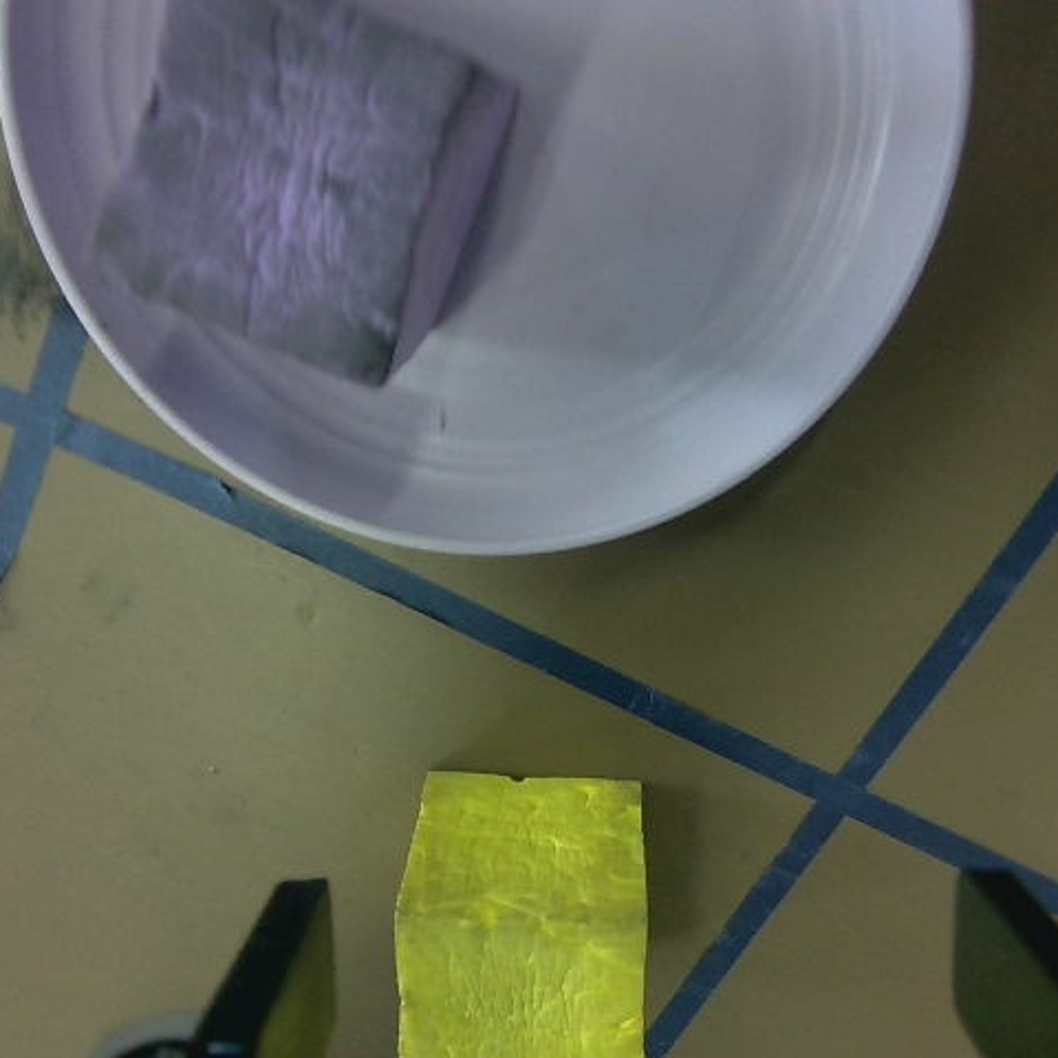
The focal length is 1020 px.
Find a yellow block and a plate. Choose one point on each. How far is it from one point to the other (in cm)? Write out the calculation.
Yellow block: at (523, 902), depth ~ 24.3 cm
Plate: at (715, 208), depth ~ 23.4 cm
Offset in the image plane ~ 16.9 cm
Depth offset = 24.3 - 23.4 = 0.9 cm
Total distance = sqrt(offset in the image plane**2 + depth offset**2) = sqrt(16.9**2 + 0.9**2) = 16.9 cm
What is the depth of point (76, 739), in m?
0.29
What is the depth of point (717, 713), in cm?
28.3
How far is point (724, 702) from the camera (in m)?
0.28
